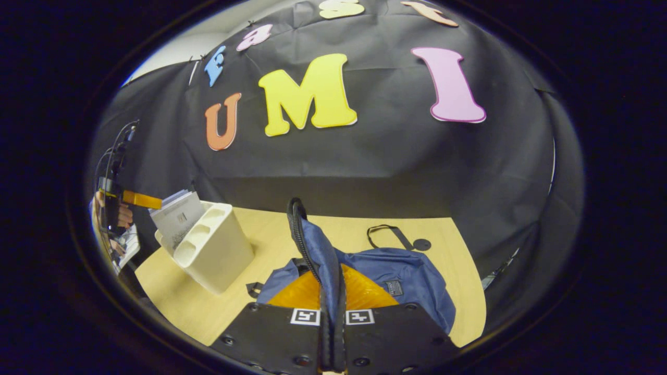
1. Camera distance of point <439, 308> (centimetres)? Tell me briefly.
Point <439, 308> lies at roughly 20.2 cm from the camera.
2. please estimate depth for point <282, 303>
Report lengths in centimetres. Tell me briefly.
The scene depth at point <282, 303> is 7.8 cm.
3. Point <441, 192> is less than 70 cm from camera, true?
yes
